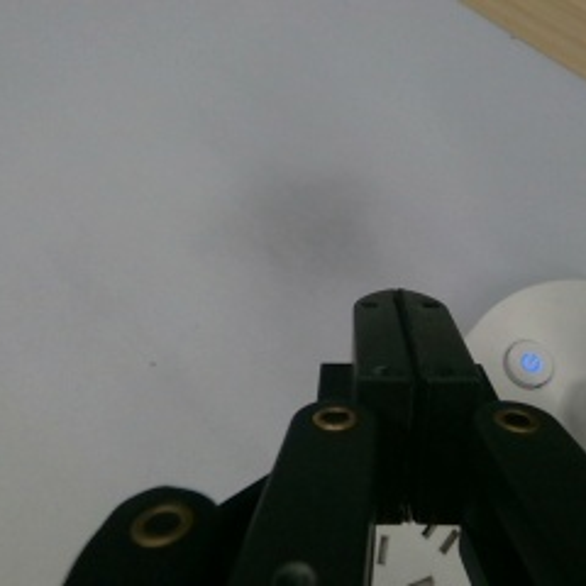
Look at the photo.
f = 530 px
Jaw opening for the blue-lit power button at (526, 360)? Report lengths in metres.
0.015 m
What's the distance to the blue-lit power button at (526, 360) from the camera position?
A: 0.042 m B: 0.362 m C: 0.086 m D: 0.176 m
D
